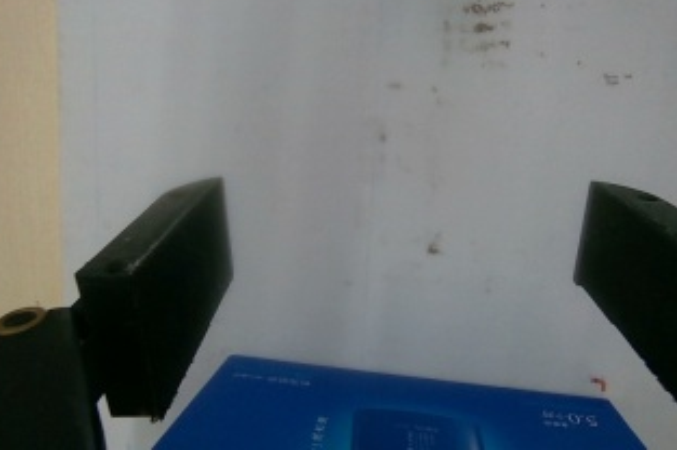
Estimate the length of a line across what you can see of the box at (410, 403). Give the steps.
Physical size ≈ 24.8 cm
Opposite edges: (191, 403), (608, 403)
Size in the image = 608 − 191 = 417 px
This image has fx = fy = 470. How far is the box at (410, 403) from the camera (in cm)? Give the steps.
Depth = focal length × physical size / size in the image = 470 × 24.8 / 417 = 28.0 cm
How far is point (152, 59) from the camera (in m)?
0.29
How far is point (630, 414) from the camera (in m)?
0.29
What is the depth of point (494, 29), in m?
0.27
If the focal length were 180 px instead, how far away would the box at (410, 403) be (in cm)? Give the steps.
Depth = focal length × physical size / size in the image = 180 × 24.8 / 417 = 10.7 cm
